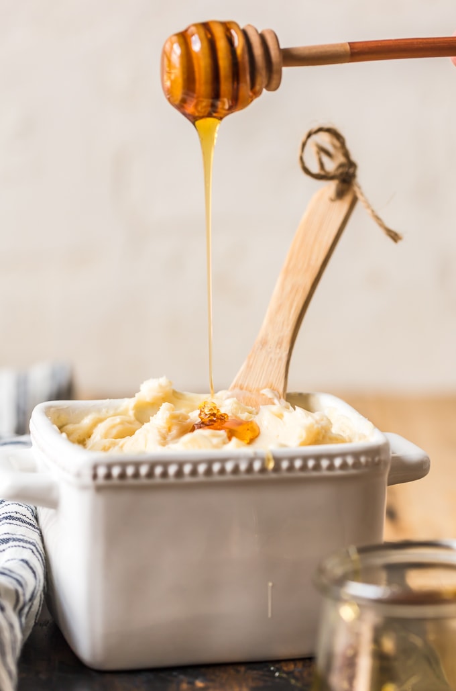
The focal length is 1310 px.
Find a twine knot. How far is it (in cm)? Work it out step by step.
Location: (338, 168)
Edges: (309, 129), (396, 242)
Size in pixels = sqrt((396 - 309)^2 + (242 - 129)^2) = 143 px
Physical size ≈ 4.5 cm
Depth = focal length * physical size / size in pixels = 1310 * 4.5 / 143 = 41.2 cm
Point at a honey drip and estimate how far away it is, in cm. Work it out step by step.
Location: (207, 150)
Edges: (207, 117), (211, 395)
Size in pixels = sqrt((211 - 207)^2 + (395 - 117)^2) = 278 px
Physical size ≈ 8.1 cm
Depth = focal length * physical size / size in pixels = 1310 * 8.1 / 278 = 38.2 cm
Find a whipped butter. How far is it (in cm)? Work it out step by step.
Location: (183, 424)
Edges: (53, 421), (362, 437)
Size in pixels = sqrt((362 - 53)^2 + (437 - 421)^2) = 309 px
Physical size ≈ 8.7 cm
Depth = focal length * physical size / size in pixels = 1310 * 8.7 / 309 = 36.9 cm
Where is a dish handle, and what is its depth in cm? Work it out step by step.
Location: (406, 460)
Edges: (391, 432), (414, 479)
Size in pixels = sqrt((414 - 391)^2 + (479 - 432)^2) = 52 px
Physical size ≈ 1.4 cm
Depth = focal length * physical size / size in pixels = 1310 * 1.4 / 52 = 35.3 cm
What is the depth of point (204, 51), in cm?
34.5
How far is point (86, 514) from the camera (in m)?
0.328
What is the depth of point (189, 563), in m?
0.331
